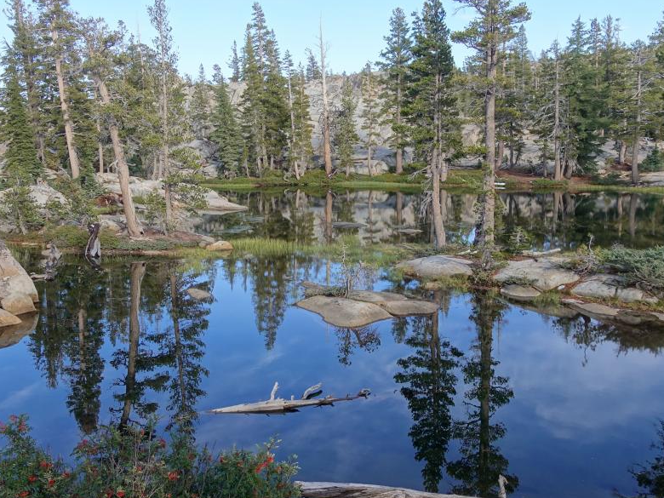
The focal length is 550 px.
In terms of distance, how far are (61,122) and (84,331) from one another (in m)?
36.9

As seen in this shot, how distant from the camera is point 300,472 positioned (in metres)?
10.8

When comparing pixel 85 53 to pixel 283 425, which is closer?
pixel 283 425

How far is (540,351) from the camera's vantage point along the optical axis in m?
17.9

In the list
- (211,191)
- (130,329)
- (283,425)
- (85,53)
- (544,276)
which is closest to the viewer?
(283,425)

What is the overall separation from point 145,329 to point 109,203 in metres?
28.2

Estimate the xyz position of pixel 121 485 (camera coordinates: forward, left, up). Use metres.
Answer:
(7.31, 2.90, -3.26)

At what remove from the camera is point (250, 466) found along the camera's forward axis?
7.73 meters

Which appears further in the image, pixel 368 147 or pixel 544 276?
pixel 368 147

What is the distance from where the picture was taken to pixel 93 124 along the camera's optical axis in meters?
33.0

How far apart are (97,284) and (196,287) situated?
4.60m

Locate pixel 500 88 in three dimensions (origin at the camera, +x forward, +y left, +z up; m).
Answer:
(27.42, -8.05, 7.70)

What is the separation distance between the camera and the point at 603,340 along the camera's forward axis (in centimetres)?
1904

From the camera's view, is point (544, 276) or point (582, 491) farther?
point (544, 276)

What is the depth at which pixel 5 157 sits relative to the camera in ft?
159

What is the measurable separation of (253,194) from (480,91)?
4054 centimetres

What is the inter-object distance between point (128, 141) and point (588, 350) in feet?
90.3

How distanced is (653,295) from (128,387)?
18965mm

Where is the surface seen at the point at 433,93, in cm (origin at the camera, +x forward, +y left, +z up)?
(3222, -575, 889)

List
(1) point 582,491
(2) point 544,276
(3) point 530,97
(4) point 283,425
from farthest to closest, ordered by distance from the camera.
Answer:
1. (3) point 530,97
2. (2) point 544,276
3. (4) point 283,425
4. (1) point 582,491

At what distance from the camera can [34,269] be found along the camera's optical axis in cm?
2737

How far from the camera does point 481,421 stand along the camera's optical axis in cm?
1326

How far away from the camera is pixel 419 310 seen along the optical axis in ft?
71.0
